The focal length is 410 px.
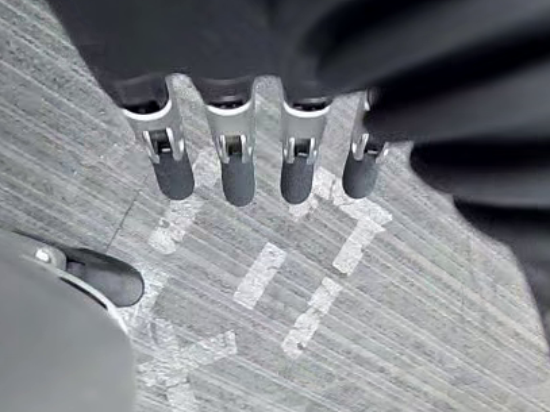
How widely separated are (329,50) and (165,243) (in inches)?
23.08

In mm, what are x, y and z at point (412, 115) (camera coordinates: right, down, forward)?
(24, -16, 71)

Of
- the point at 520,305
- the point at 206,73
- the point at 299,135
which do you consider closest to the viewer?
the point at 206,73

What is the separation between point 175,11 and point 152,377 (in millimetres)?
649

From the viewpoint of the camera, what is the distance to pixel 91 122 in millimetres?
592

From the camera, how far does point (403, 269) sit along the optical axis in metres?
0.744

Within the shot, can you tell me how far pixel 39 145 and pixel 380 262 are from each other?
1.849ft

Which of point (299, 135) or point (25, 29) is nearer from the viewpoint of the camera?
point (299, 135)

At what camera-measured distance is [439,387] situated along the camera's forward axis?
791mm

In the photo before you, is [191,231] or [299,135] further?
[191,231]

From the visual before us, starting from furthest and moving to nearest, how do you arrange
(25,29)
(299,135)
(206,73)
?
(25,29) → (299,135) → (206,73)

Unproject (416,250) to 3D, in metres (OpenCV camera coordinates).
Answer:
(0.267, 0.083, 0.749)

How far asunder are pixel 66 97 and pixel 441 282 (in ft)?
2.299

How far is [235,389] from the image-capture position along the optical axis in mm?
667

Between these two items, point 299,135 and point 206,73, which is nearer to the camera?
point 206,73

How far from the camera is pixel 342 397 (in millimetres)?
723

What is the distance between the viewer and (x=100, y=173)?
1.960 ft

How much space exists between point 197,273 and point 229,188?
1.563 feet

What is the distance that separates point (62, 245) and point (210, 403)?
1.122 feet

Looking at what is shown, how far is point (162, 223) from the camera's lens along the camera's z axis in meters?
0.623

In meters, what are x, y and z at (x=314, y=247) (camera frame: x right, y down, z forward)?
(0.068, 0.071, 0.690)

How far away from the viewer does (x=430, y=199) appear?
0.751m

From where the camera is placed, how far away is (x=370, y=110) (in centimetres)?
8.2
